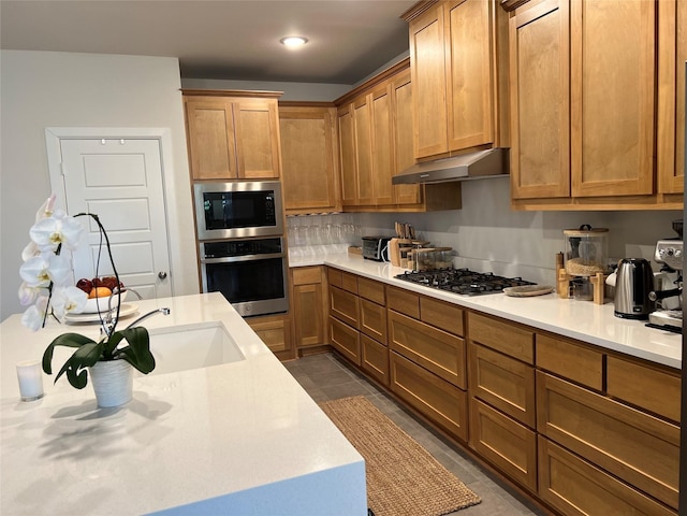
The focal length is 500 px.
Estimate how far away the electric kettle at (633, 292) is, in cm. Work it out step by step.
Endpoints: (633, 258), (633, 319)
Real size ~ 23.7 cm
Apparent size = 319 - 258 = 61 px
Distance from the camera = focal length * real size / apparent size = 500 * 23.7 / 61 = 194.3 cm
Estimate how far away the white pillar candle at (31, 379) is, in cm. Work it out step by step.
Endpoints: (27, 361), (33, 400)
Real size ~ 10.5 cm
Apparent size = sqrt((33 - 27)**2 + (400 - 361)**2) = 39 px
Distance from the camera = focal length * real size / apparent size = 500 * 10.5 / 39 = 134.6 cm
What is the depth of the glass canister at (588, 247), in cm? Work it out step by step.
Endpoints: (586, 224), (586, 277)
Real size ~ 24.7 cm
Apparent size = 277 - 224 = 53 px
Distance from the camera = focal length * real size / apparent size = 500 * 24.7 / 53 = 233.0 cm
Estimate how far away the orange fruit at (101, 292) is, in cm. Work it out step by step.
Endpoints: (88, 295), (112, 292)
Real size ~ 11.2 cm
Apparent size = sqrt((112 - 88)**2 + (295 - 292)**2) = 24 px
Distance from the camera = focal length * real size / apparent size = 500 * 11.2 / 24 = 233.3 cm
